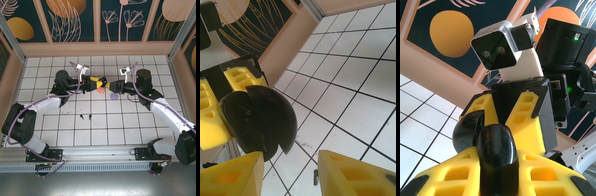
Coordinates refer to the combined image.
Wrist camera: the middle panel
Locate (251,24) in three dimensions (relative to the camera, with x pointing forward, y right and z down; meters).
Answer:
(0.678, -0.199, -0.314)

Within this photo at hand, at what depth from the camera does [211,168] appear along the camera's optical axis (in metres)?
0.07

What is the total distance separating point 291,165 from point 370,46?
0.39 metres

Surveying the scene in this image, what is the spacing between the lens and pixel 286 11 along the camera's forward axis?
735 mm

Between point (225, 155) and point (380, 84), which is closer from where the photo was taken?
point (380, 84)

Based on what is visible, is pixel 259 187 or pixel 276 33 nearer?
pixel 259 187

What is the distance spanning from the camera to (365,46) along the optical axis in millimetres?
474

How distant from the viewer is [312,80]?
560mm

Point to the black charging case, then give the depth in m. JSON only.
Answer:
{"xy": [258, 122], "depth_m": 0.098}

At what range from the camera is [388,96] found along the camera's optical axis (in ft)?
1.16

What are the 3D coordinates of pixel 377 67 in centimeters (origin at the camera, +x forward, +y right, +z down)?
(41.0, 19.6, -7.6)

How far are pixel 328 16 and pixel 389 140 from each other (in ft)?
2.03

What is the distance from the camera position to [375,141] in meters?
0.32

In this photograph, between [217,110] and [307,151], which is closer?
[217,110]

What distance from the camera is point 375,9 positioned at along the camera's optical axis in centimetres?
53.3

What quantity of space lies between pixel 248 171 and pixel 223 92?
4.45 inches

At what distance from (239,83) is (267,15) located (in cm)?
67.7

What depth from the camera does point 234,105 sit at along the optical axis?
0.09m
